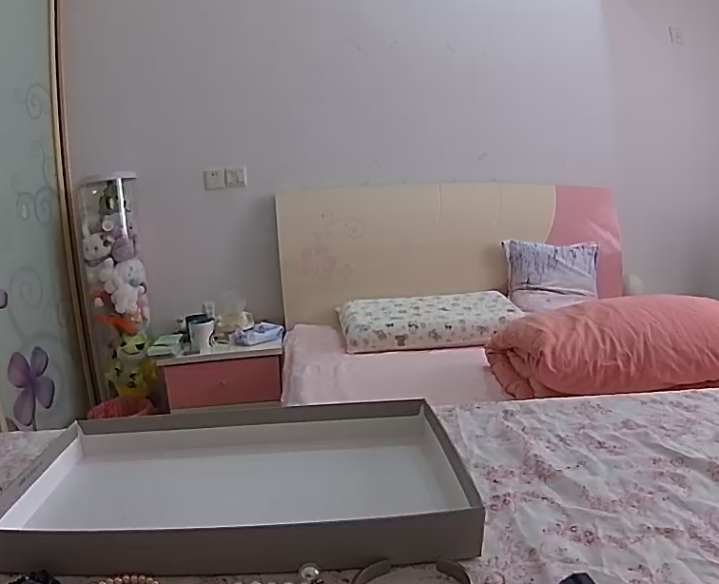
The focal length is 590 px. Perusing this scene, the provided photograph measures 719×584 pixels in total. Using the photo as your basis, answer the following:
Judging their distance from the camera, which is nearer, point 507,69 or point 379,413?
point 379,413

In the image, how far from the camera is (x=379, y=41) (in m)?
2.372

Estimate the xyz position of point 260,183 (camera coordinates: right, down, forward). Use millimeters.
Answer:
(-401, -460, 2393)

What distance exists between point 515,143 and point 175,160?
4.744 feet

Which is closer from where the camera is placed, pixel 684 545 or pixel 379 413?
pixel 684 545

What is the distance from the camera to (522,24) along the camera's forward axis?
241.6 cm

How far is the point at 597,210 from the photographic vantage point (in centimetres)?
247.2

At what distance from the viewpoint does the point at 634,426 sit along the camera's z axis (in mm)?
509

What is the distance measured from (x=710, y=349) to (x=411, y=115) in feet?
5.209

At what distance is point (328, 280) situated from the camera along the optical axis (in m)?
2.381

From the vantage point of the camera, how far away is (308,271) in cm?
236.9

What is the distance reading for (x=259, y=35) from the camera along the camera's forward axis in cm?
231.8

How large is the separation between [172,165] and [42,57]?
2.502 feet

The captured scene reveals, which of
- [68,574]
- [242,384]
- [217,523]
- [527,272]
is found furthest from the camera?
[527,272]

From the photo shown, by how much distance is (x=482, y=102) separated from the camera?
2.444 meters

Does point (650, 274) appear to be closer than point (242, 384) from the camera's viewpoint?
No

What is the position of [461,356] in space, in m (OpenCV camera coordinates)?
(0.338, 0.205, 1.916)

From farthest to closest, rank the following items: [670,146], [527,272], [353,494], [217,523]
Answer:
[670,146] → [527,272] → [353,494] → [217,523]

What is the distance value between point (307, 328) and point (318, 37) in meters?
1.244

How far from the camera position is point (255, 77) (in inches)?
92.06

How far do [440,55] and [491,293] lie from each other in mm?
1051

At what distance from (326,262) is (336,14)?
1.092 m

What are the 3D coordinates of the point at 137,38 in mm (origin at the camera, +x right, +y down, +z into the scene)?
(-912, -1145, 2259)
